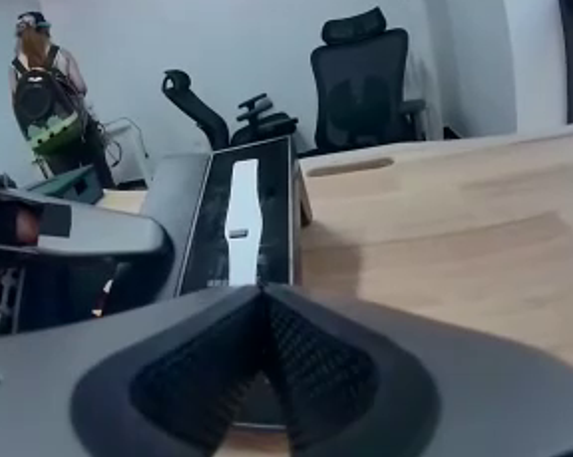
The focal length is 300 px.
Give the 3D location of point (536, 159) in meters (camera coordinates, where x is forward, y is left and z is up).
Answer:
(0.277, -0.274, 0.057)

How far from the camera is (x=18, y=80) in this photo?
103.5cm

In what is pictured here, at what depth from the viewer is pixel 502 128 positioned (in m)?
1.130

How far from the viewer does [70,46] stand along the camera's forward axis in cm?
209.5

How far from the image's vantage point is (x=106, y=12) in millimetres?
1876

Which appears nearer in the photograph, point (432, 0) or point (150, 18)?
point (432, 0)

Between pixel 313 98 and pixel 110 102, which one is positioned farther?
pixel 110 102

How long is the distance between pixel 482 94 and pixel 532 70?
1.313 ft

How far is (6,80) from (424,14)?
3073mm

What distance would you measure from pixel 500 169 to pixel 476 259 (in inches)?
5.64

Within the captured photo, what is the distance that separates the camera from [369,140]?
1.359m

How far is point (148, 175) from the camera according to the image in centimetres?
216.0

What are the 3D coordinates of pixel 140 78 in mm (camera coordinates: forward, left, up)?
(2187, 1278, 1249)

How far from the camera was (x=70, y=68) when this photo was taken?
1.211 meters

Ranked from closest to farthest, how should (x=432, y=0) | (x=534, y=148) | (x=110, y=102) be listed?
(x=534, y=148) < (x=432, y=0) < (x=110, y=102)

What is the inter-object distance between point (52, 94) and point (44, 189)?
1.143m

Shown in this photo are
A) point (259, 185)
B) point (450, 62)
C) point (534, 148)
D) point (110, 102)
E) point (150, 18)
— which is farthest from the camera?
point (110, 102)

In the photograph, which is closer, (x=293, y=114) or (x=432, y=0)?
(x=432, y=0)

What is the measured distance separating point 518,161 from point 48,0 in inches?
140.10

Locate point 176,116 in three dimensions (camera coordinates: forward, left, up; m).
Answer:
(2.339, 0.953, 0.934)

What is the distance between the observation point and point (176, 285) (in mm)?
182

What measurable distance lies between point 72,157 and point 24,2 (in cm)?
198.2

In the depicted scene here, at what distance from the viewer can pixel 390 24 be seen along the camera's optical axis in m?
1.674
